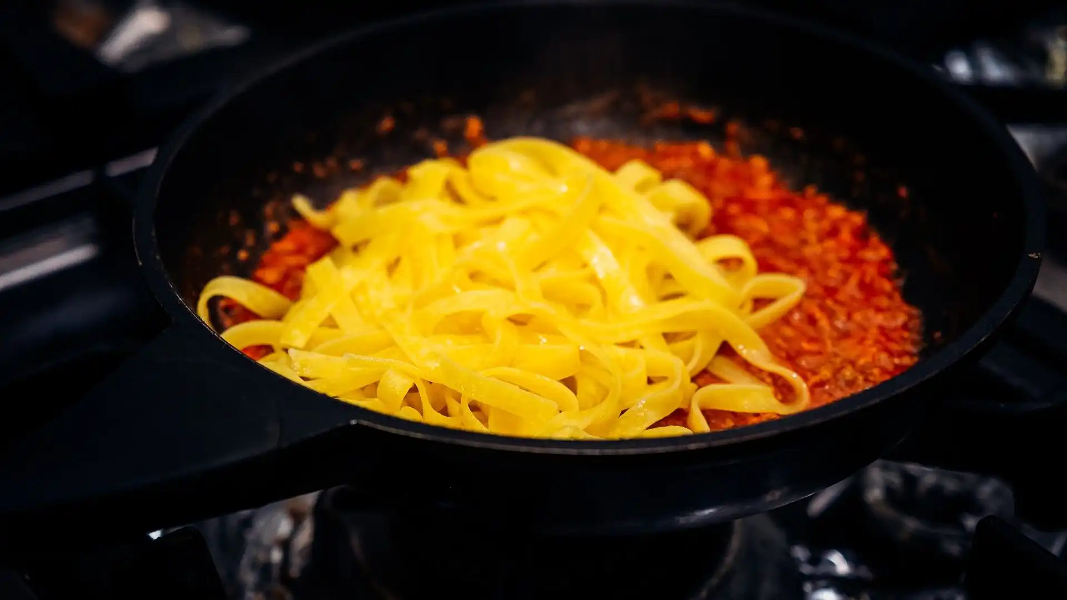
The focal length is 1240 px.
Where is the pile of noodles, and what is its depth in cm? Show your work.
Position in the image: (526, 300)
Opposite edges: (206, 287), (787, 309)
Apparent span = √((787 − 206)² + (309 − 287)²) = 581 px
True span ≈ 17.0 cm
Distance from the camera = focal length × true span ÷ apparent span = 1240 × 17.0 ÷ 581 = 36.3 cm
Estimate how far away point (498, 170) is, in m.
0.41
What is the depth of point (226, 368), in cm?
27.5
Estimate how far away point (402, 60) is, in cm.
42.9
